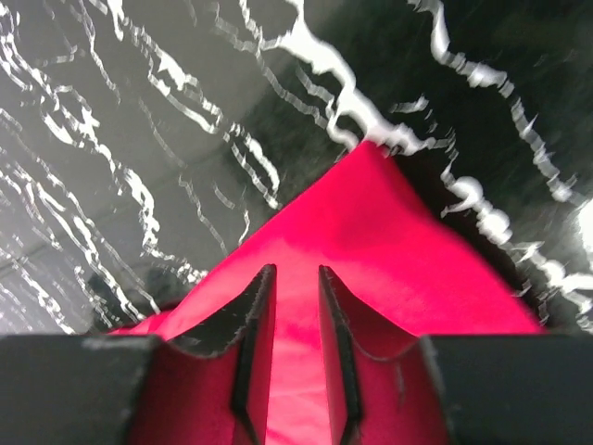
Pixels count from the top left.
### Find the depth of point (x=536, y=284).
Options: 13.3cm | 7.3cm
13.3cm

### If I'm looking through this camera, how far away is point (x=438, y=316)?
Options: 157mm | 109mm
157mm

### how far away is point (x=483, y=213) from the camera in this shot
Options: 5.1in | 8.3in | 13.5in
5.1in

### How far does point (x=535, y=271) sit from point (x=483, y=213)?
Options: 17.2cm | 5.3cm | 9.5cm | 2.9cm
2.9cm

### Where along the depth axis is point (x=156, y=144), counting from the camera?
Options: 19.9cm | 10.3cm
19.9cm

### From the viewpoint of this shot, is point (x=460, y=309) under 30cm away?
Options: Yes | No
Yes

